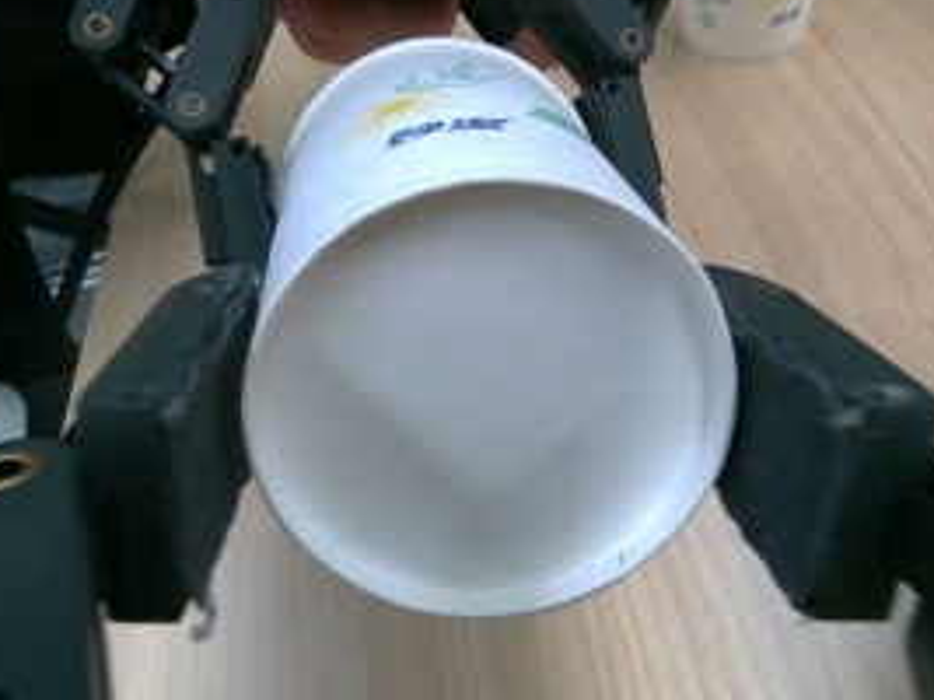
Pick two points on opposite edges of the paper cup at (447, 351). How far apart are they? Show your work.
Real size ≈ 5.0 cm
Opposite edges: (267, 497), (638, 198)
Size in pixels = √((638 − 267)² + (497 − 198)²) = 476 px
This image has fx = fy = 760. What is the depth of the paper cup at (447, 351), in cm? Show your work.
Depth = focal length × real size / size in pixels = 760 × 5.0 / 476 = 8.0 cm
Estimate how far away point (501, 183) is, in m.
0.073
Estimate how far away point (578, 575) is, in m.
0.085
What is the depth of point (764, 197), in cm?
28.7
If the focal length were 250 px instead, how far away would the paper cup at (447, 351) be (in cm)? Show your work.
Depth = focal length × real size / size in pixels = 250 × 5.0 / 476 = 2.6 cm
